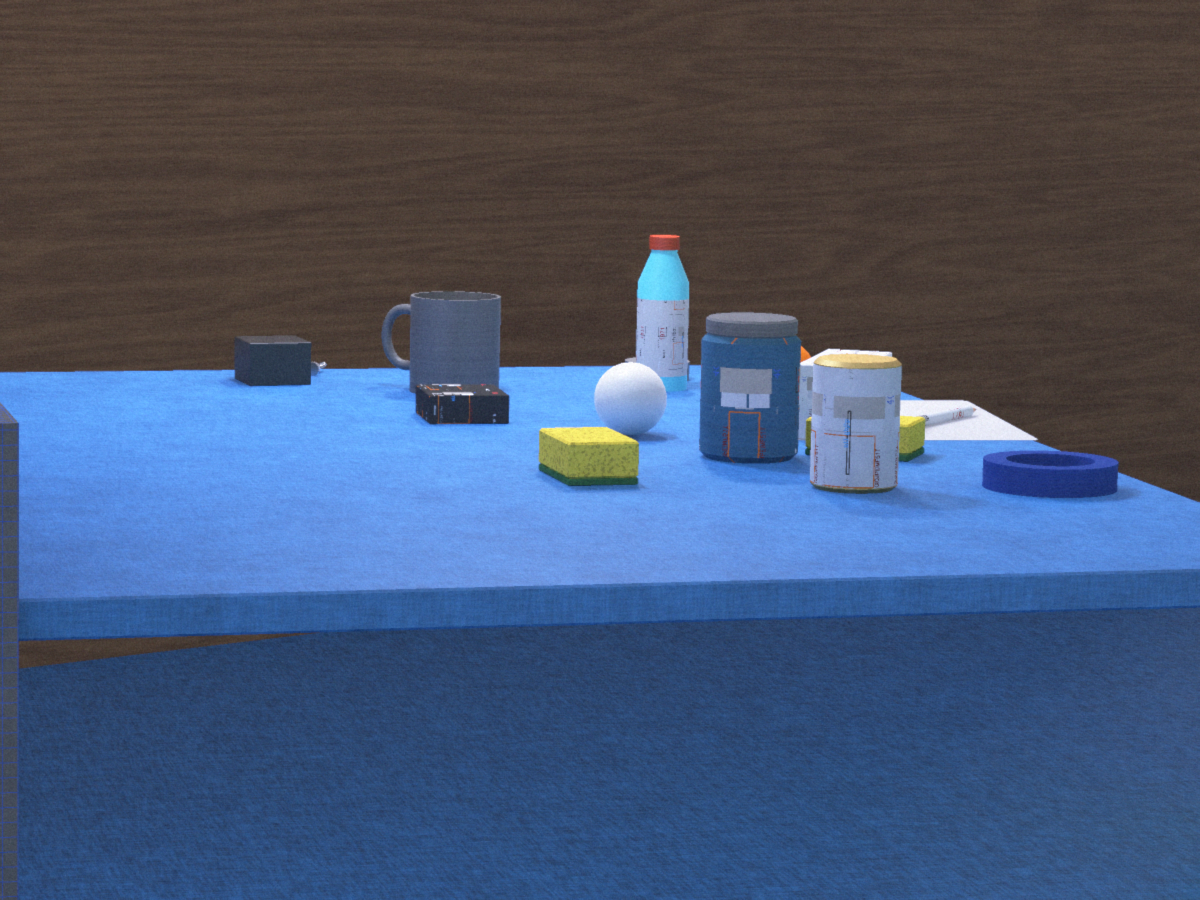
Where along the depth axis is the point at (446, 328), counting from the camera in feet?
=> around 12 ft
Are the camera and the mug near (449, 338) separated by more than 20 ft?
=> no
Out of the point at (206, 192) and the bottle near (664, 314), which one is the farther away?
=> the point at (206, 192)
Which of these two is further from the camera: the point at (1199, 559), the ball near (630, 398)?
=> the ball near (630, 398)
The point at (225, 267) — depth in feet?
=> around 23 ft
Estimate the camera's range to the point at (761, 463). I need it in feet.
=> around 11 ft
